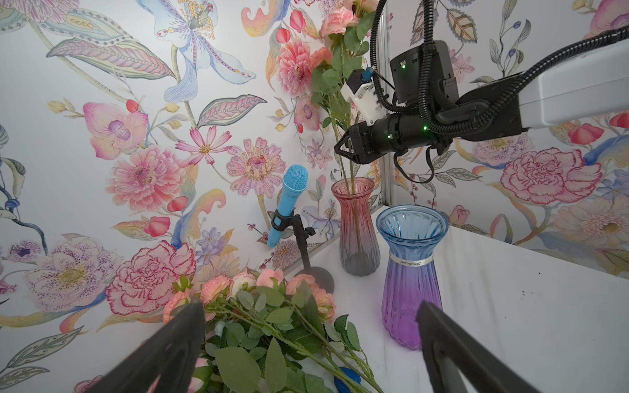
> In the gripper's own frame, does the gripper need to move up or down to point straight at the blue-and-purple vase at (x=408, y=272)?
down
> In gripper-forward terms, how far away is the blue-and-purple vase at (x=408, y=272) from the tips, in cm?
18.6 centimeters
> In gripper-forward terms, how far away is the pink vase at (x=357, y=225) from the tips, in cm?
36.0 centimeters
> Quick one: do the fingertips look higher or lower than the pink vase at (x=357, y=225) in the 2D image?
lower
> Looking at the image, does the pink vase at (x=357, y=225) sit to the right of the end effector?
yes
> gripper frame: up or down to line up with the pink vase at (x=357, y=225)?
down
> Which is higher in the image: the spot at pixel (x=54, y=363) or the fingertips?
the fingertips
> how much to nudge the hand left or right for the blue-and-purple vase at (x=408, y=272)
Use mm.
148 millimeters right
